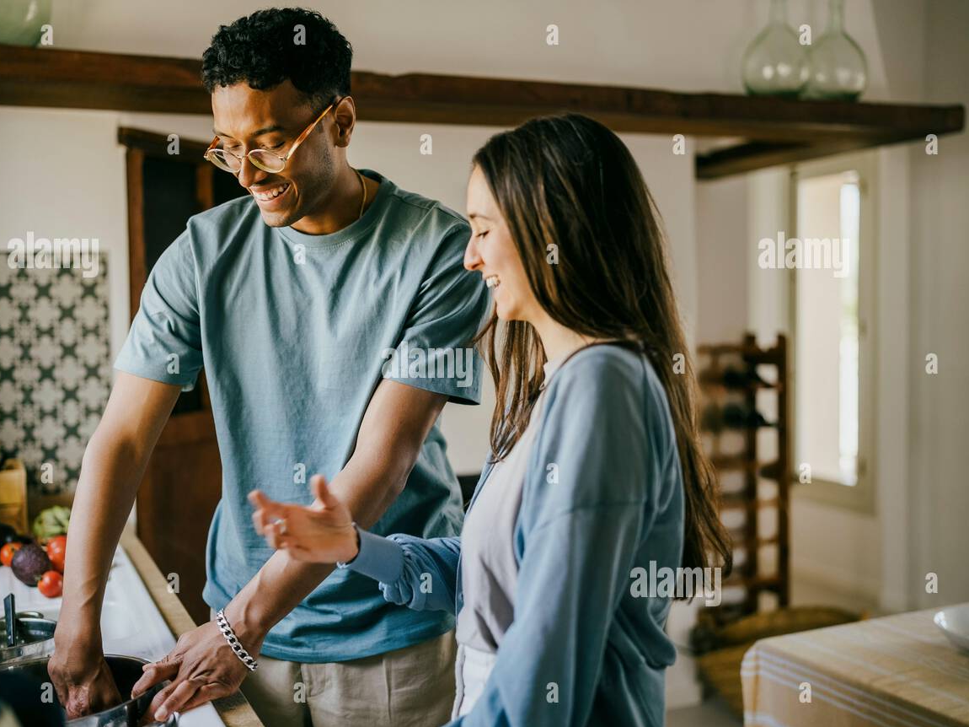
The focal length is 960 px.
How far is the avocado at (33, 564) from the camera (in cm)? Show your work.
Endpoints: (43, 548), (17, 578)
True size ≈ 7.1 cm
Size in pixels = √((43 − 17)² + (578 − 548)²) = 40 px
Distance = focal length × true size / size in pixels = 960 × 7.1 / 40 = 170.4 cm
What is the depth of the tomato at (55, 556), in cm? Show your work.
Endpoints: (61, 534), (59, 572)
True size ≈ 6.9 cm
Size in pixels = √((61 − 59)² + (572 − 534)²) = 38 px
Distance = focal length × true size / size in pixels = 960 × 6.9 / 38 = 174.3 cm
